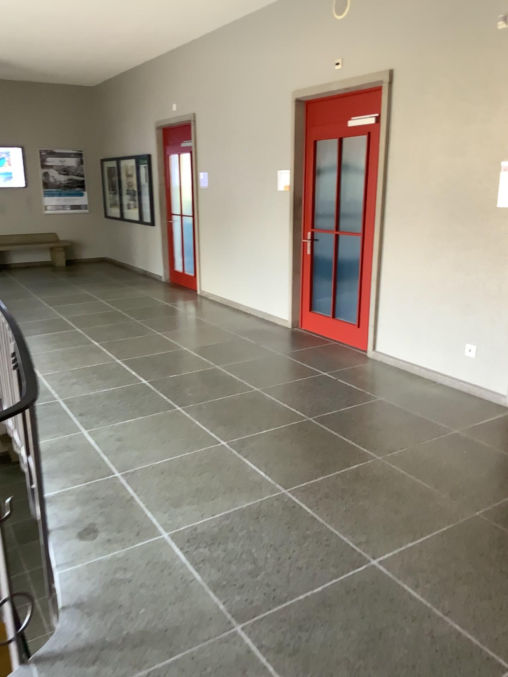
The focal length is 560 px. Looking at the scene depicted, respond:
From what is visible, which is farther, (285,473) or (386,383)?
(386,383)

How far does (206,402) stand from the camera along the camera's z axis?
4223mm

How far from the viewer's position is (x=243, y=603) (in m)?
2.21

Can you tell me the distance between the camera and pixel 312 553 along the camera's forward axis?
2.51 metres

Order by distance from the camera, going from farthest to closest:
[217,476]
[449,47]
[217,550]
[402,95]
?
[402,95], [449,47], [217,476], [217,550]

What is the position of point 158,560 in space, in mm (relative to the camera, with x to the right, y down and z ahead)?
(-413, 1007, 2457)

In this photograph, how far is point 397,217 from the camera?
4.75 m

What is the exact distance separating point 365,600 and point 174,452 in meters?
1.57

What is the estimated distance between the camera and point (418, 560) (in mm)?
2439

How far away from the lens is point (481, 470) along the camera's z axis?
3.17 meters

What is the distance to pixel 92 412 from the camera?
4.01 m

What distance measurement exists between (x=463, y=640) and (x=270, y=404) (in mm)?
2311

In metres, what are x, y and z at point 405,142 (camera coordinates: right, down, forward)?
(1.23, -1.53, 4.55)

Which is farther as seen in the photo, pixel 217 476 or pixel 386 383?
pixel 386 383

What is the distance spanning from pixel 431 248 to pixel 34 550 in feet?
11.9

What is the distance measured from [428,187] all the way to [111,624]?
3743 millimetres

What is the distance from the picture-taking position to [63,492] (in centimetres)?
299

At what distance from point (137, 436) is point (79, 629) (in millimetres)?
1643

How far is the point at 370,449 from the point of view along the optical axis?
3443 millimetres

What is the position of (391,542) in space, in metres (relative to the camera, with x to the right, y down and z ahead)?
(0.64, 0.97, 2.57)

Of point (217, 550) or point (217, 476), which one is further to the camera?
point (217, 476)

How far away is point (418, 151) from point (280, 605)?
3589 millimetres

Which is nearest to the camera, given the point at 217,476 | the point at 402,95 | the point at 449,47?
the point at 217,476
